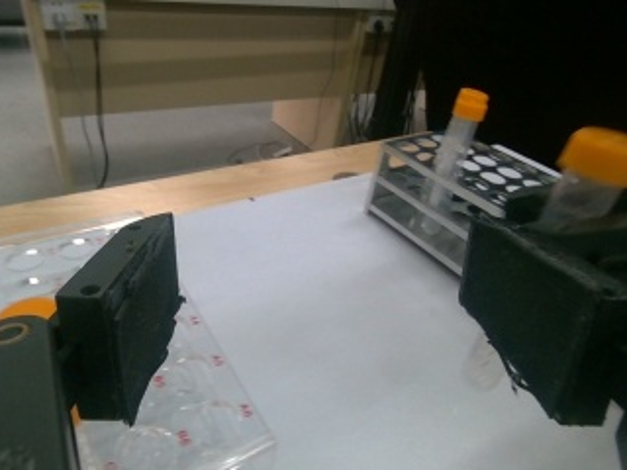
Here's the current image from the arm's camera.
Along the camera's viewing axis, the spot at pixel (347,118) is 1.88 metres out.
Ranking the spot at pixel (355,355) and the spot at pixel (447,167) by depth, the farther comes out as the spot at pixel (447,167).
Of the spot at pixel (341,42) and the spot at pixel (290,132), the one with the larger depth is the spot at pixel (290,132).
Relative to the camera, the spot at pixel (330,134) sits at a depth of 1.93 metres.
The depth of the spot at pixel (580,302) is 0.07 metres.
